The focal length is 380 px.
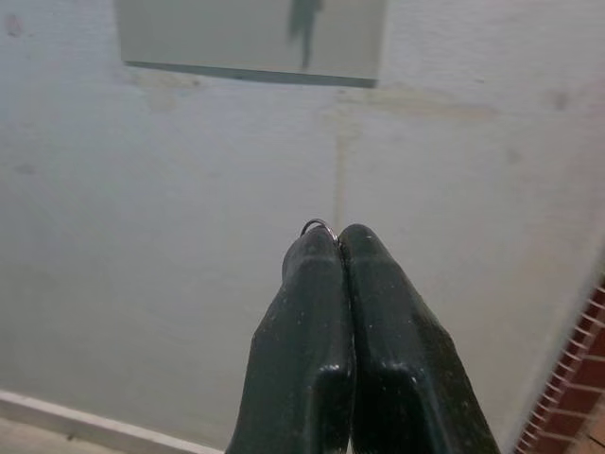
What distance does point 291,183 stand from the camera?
427 millimetres

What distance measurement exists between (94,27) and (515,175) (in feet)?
1.507

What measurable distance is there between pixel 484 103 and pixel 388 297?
330 mm

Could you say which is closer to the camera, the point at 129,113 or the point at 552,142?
the point at 552,142

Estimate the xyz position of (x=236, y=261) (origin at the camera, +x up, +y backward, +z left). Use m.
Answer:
(-0.051, -0.502, 0.087)

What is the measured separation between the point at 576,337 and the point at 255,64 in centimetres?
44.9

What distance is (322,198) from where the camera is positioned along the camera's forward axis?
0.424 meters

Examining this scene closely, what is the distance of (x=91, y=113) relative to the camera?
1.516 ft

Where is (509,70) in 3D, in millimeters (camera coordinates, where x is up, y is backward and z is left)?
(128, -319, -175)

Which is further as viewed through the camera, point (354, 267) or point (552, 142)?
point (552, 142)

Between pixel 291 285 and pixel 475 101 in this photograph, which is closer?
pixel 291 285

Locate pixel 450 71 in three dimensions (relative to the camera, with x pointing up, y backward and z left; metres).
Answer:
(0.132, -0.332, -0.129)

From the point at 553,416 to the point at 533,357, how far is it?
0.106 meters

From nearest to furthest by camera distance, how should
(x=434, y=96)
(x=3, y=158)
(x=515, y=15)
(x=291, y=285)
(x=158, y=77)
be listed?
(x=291, y=285)
(x=515, y=15)
(x=434, y=96)
(x=158, y=77)
(x=3, y=158)

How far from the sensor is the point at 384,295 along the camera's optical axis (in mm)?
67

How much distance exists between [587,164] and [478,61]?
5.29 inches

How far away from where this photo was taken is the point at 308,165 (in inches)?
16.19

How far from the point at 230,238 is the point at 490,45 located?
0.346 metres

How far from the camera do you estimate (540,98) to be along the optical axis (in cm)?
32.3

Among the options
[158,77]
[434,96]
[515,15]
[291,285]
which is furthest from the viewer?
[158,77]

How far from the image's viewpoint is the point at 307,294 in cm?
6.5

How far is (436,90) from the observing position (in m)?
0.342

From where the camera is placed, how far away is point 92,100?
453 millimetres
